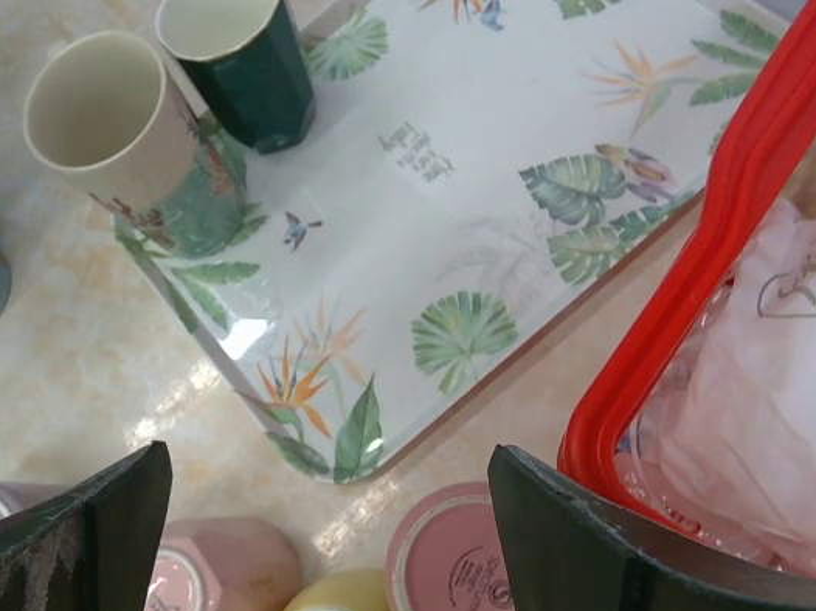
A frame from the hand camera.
If the dark green mug at (238, 47) stays put, which way does the pink mug at (450, 604) go to reach it, right or left? Left.
does moving the leaf-patterned tray at (498, 146) to the pink mug at (450, 604) mean bringing it closer to the camera or farther from the camera? Closer.
The direction from the dark green mug at (238, 47) to the leaf-patterned tray at (498, 146) in the image: down or up? Down.
Locate the dark green mug at (238, 47) first; is the leaf-patterned tray at (498, 146) on its left or right side in the image? Right.
